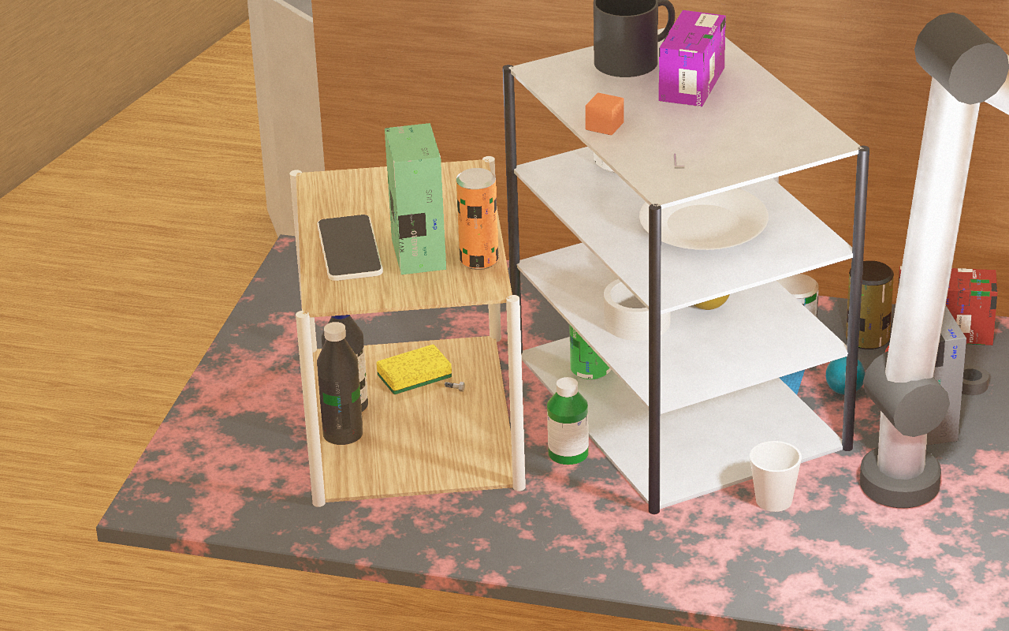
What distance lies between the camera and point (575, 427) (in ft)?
11.761

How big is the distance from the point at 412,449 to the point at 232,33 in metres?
3.053

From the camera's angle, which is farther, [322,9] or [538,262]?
[322,9]

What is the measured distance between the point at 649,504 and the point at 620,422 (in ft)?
0.691

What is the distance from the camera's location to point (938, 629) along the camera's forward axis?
329.7cm

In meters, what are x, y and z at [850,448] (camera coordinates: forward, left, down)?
(3.623, -0.492, 0.189)

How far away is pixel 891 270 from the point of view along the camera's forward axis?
149.33 inches

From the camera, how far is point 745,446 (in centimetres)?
363.4

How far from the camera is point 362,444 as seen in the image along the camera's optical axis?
3664 millimetres

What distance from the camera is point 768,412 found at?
3699mm

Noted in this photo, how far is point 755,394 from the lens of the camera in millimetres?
3738

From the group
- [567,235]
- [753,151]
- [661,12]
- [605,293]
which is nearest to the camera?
[753,151]

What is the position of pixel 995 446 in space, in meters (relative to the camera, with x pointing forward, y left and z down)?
(3.626, -0.699, 0.186)

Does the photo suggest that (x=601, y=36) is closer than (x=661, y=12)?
Yes

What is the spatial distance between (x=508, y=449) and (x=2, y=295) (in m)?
2.169

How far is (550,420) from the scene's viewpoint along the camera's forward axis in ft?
11.787

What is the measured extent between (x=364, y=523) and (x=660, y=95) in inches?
28.21
